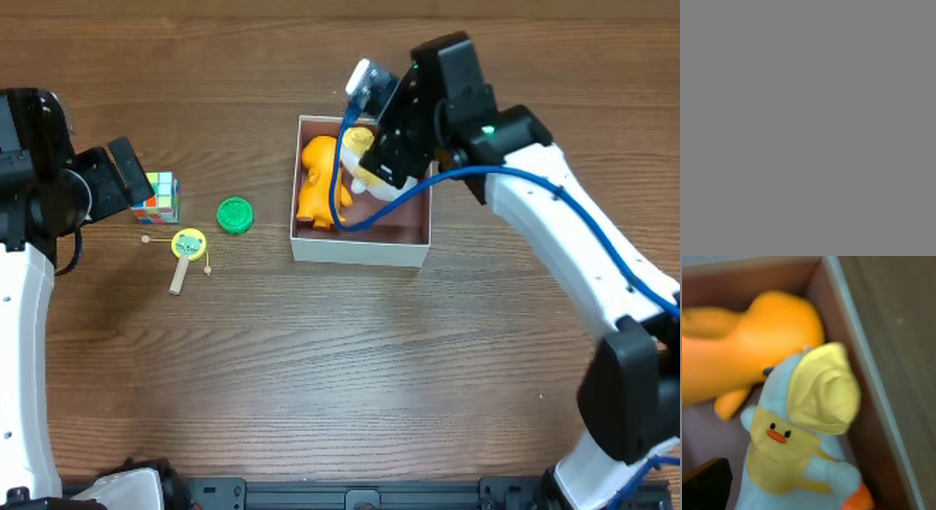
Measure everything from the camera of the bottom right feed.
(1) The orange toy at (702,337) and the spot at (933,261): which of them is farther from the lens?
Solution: The spot at (933,261)
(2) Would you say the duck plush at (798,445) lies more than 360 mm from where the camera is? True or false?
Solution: False
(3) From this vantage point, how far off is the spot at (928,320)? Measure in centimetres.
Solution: 27.2 cm
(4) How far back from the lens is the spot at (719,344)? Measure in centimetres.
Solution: 15.6 cm
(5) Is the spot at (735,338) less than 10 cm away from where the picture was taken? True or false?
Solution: False
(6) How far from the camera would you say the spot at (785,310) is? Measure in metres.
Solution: 0.173 m
